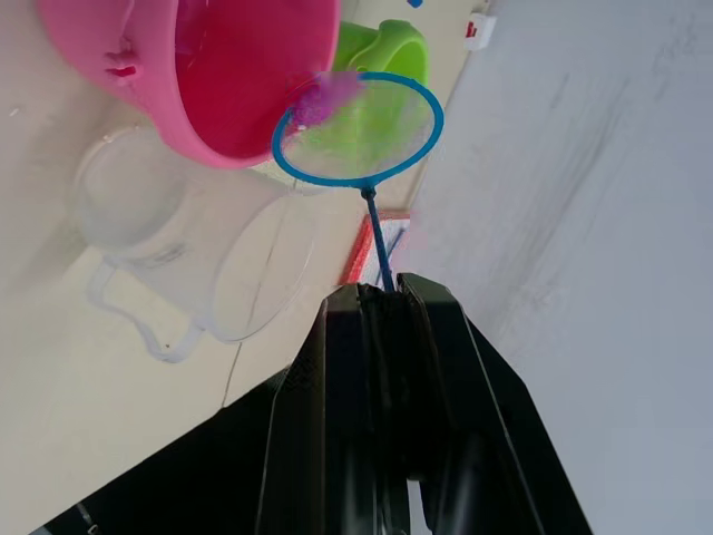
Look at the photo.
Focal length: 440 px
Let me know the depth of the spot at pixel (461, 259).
The spot at pixel (461, 259) has a depth from the camera of 79.1 cm.
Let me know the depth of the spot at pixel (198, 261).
The spot at pixel (198, 261) has a depth from the camera of 21.4 cm.
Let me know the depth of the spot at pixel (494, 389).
The spot at pixel (494, 389) has a depth from the camera of 6.2 cm.
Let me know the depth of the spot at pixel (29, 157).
The spot at pixel (29, 157) has a depth from the camera of 20.3 cm.
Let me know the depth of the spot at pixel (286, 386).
The spot at pixel (286, 386) has a depth from the camera of 6.4 cm.
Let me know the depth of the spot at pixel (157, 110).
The spot at pixel (157, 110) has a depth from the camera of 15.0 cm.
